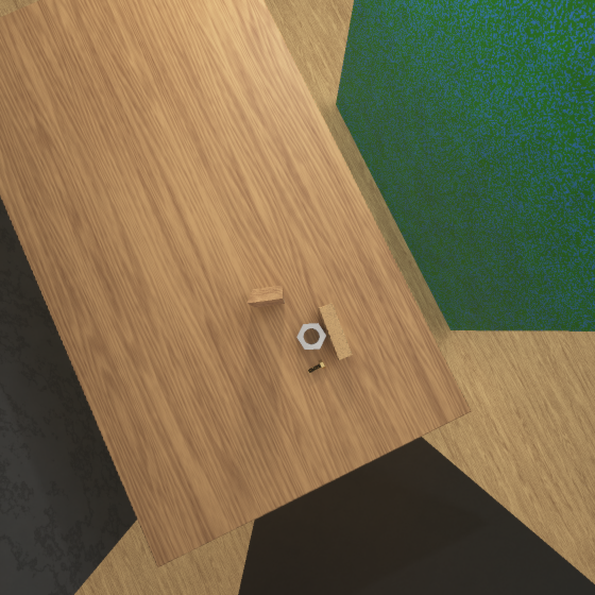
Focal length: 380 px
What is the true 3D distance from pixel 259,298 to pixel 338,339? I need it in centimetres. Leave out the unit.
13.3
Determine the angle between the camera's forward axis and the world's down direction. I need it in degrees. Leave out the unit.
5
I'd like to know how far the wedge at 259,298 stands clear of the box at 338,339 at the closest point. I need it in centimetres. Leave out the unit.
5.2
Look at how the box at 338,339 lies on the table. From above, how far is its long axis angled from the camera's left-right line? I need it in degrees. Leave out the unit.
69
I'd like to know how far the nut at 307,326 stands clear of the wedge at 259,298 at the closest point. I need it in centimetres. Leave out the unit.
4.3
